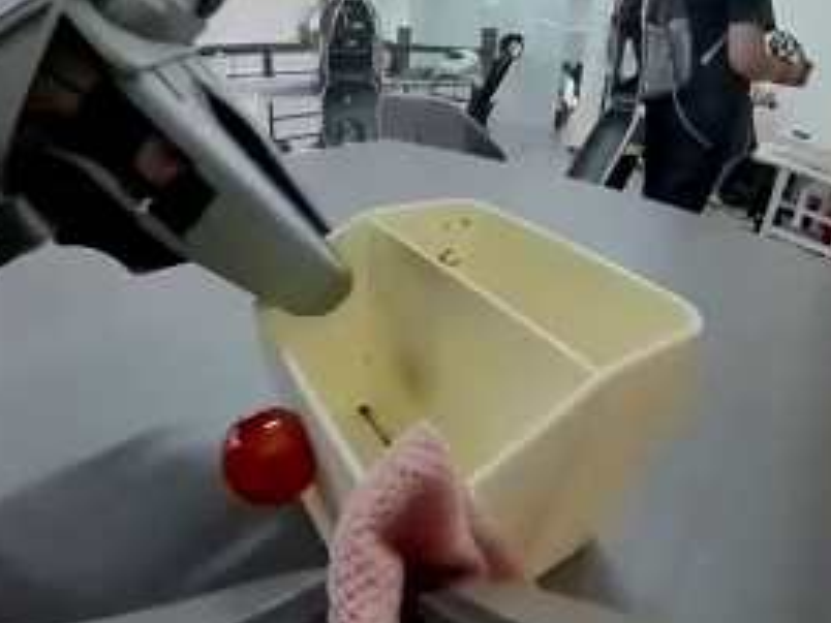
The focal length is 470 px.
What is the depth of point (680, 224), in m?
0.539
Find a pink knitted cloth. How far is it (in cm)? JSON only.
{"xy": [413, 516], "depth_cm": 9.6}
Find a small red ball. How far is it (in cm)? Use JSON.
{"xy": [268, 466], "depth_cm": 14.5}
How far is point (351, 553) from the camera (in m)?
0.091
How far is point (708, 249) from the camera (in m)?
0.465
